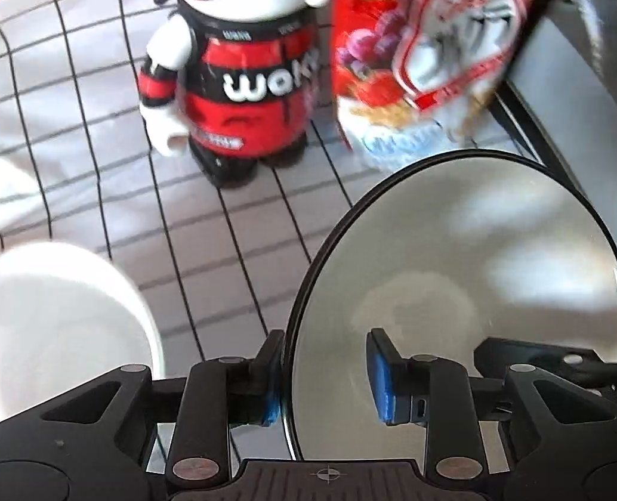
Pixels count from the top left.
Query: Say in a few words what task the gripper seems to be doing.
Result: Gripping a dish by its rim
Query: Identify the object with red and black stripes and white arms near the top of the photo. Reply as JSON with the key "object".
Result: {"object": "toy figure"}
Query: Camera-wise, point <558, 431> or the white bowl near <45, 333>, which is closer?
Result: Point <558, 431>.
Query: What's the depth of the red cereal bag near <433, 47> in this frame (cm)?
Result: 24.6 cm.
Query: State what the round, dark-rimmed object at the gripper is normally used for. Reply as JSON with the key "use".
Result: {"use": "holding or serving food"}
